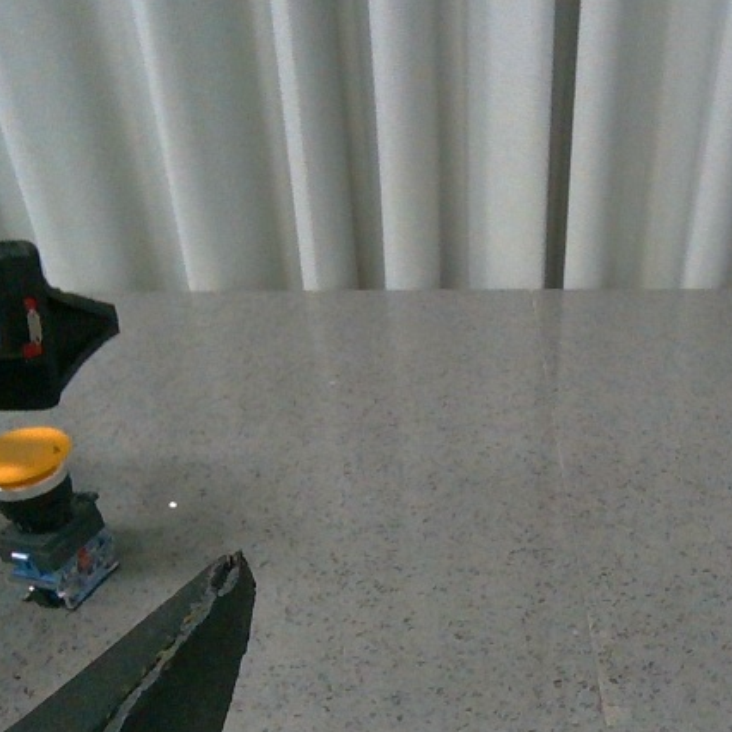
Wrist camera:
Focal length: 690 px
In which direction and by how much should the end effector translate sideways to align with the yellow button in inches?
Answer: Left: 7.6 inches.
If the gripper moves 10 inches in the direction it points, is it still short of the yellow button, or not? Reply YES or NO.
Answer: NO.
